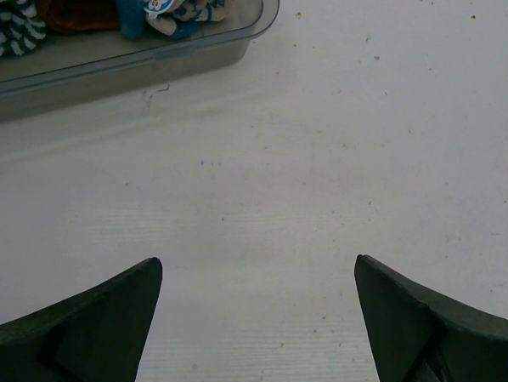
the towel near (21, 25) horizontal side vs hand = Left.
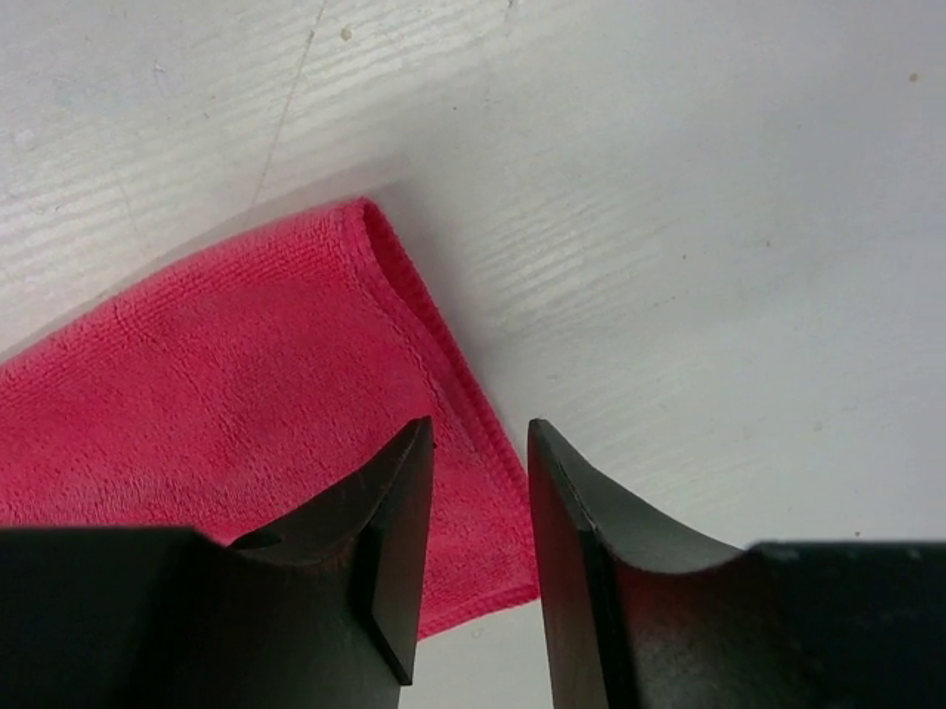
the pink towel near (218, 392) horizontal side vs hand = Left.
